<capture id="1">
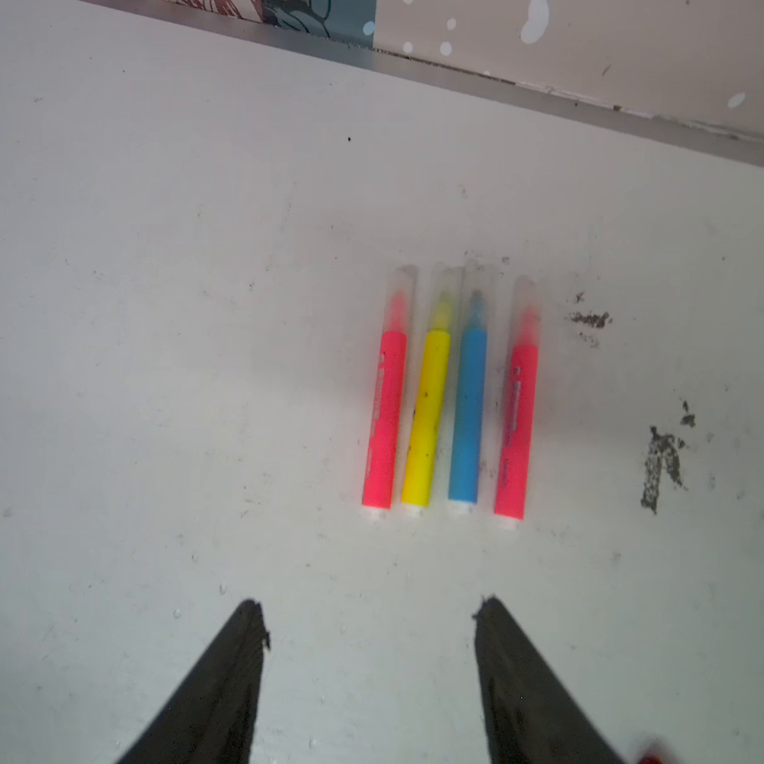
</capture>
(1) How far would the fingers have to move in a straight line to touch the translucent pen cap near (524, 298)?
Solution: Around 22.3 cm
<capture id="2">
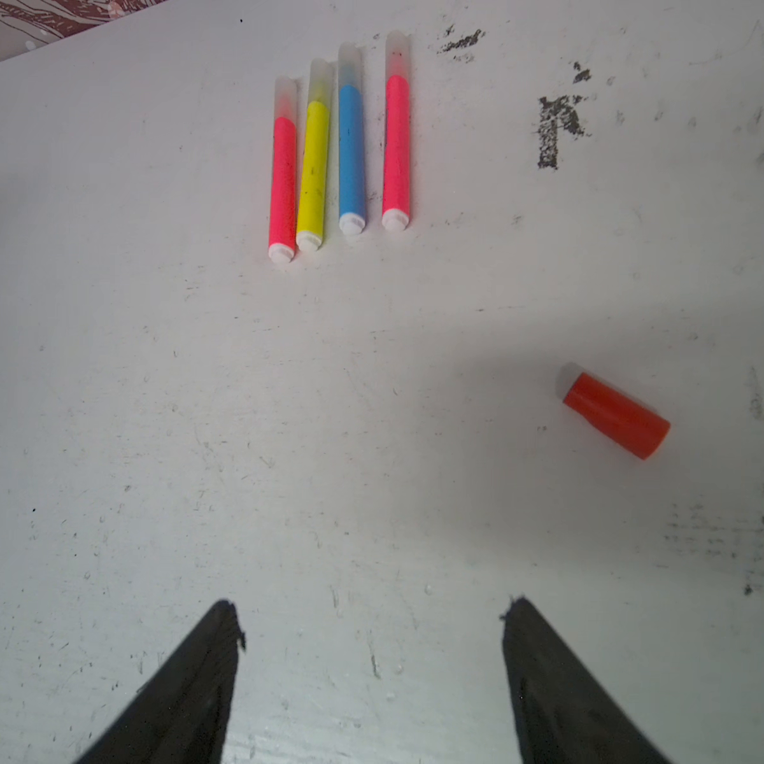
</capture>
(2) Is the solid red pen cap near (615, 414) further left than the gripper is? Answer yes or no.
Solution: No
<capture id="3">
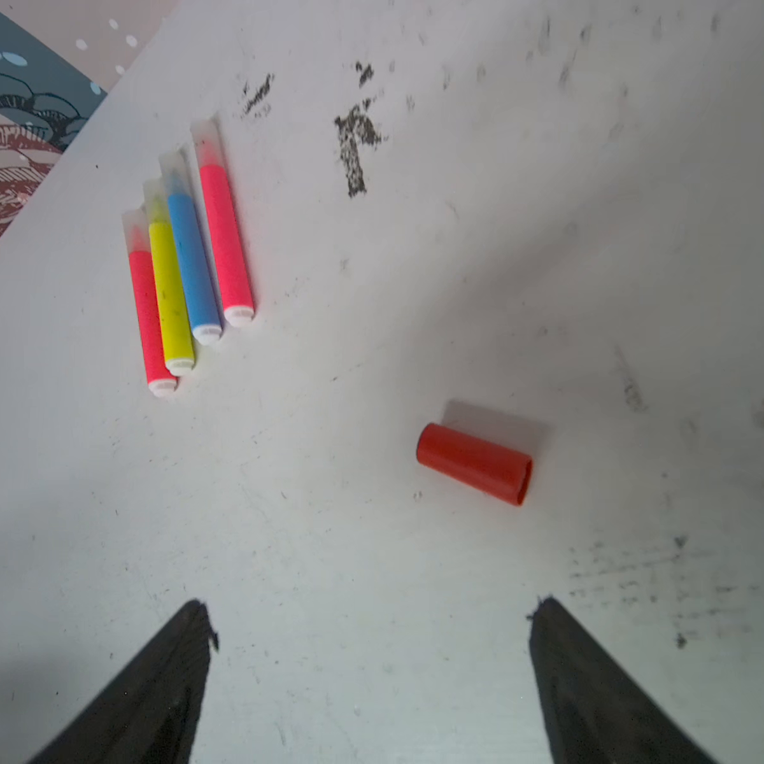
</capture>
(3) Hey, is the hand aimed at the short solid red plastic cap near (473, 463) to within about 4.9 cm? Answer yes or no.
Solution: Yes
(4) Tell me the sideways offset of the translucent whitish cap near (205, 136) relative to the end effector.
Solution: Left: 10.0 cm
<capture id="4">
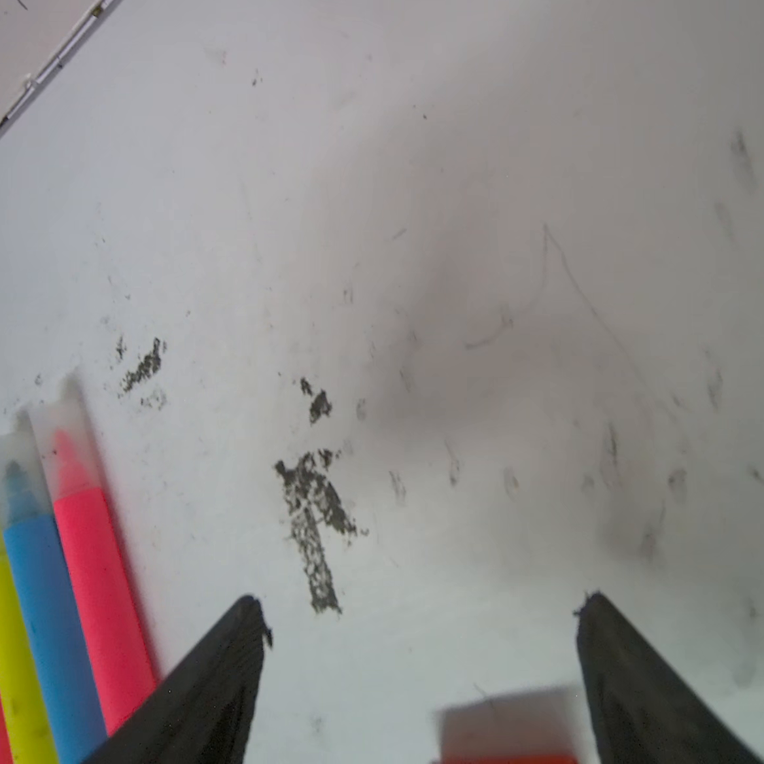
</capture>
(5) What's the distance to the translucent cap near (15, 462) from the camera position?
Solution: Around 18.4 cm
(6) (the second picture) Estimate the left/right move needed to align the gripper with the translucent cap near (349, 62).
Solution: Left: 1.2 cm
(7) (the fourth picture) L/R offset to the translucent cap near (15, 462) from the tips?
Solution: Left: 16.9 cm
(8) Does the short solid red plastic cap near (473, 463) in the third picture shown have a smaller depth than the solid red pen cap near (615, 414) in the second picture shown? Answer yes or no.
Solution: Yes
